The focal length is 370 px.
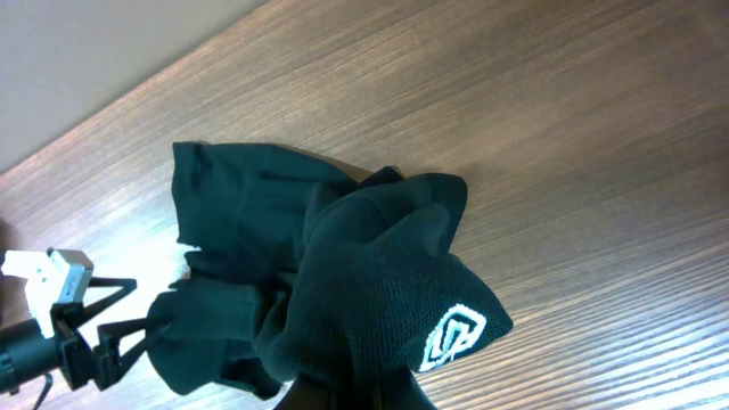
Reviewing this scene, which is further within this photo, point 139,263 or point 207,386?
point 139,263

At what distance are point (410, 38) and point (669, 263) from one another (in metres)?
0.37

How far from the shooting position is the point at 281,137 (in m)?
0.49

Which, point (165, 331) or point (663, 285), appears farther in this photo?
point (165, 331)

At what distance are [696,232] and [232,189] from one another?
20.13 inches

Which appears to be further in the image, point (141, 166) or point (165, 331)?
point (141, 166)

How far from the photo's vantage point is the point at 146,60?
20.77 inches

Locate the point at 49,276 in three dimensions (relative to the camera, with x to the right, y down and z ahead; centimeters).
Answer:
(-28.9, 6.7, 33.9)

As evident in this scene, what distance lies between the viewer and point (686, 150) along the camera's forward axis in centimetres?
36.3

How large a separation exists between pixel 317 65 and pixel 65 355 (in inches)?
16.33

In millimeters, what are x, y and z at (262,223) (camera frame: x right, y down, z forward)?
(-125, 25, 470)

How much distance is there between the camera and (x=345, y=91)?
0.47 meters

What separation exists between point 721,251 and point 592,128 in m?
0.16

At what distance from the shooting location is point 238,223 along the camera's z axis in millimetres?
479

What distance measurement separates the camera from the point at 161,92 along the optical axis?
0.55m

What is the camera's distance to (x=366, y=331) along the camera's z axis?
8.2 cm

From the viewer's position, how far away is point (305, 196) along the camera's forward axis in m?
0.46

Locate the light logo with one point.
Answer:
[456,335]
